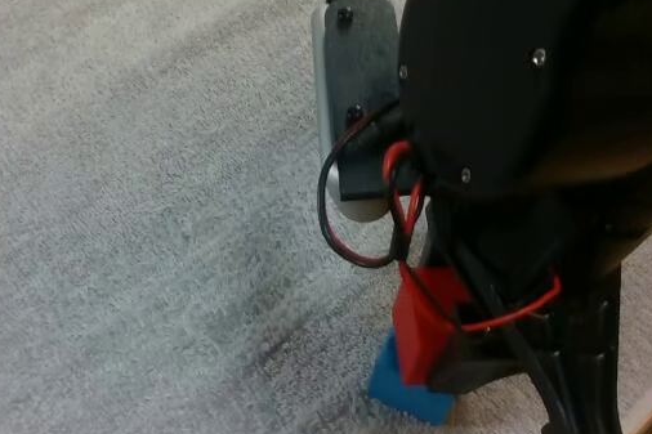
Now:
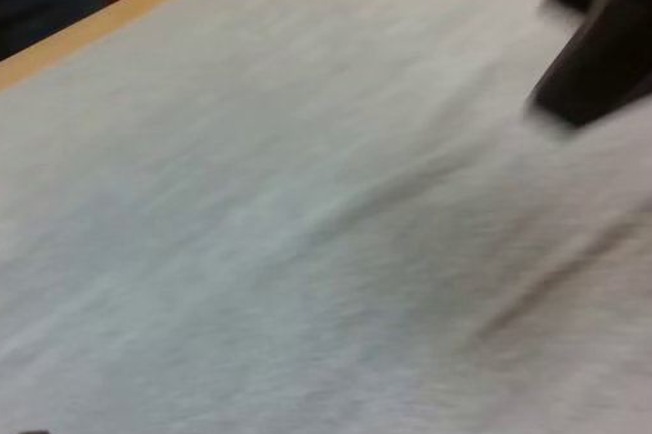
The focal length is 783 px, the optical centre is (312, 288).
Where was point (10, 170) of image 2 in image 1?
out of view
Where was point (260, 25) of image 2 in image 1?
out of view
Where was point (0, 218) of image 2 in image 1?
out of view
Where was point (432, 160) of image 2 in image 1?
out of view
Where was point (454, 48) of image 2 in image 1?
out of view
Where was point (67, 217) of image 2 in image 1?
out of view
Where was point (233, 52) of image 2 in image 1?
out of view
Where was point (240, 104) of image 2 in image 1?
out of view
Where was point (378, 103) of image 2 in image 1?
out of view
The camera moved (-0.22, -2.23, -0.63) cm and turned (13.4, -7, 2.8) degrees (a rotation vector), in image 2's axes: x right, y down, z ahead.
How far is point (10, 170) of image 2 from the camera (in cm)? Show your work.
In image 1: out of view, so can't triangulate
Estimated depth ≈ 47.2 cm
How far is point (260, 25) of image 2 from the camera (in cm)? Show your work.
In image 1: out of view, so can't triangulate
Estimated depth ≈ 55.5 cm
